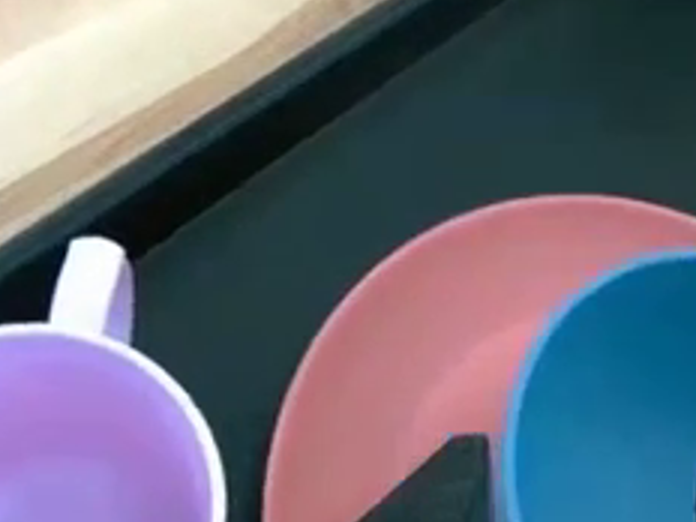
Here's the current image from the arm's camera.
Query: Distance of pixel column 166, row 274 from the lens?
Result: 0.35 m
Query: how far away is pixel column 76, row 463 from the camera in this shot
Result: 0.29 m
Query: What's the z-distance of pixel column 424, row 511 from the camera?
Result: 0.08 m
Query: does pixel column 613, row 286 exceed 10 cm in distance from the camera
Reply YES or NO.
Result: YES
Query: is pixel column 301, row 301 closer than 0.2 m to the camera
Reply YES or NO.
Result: NO
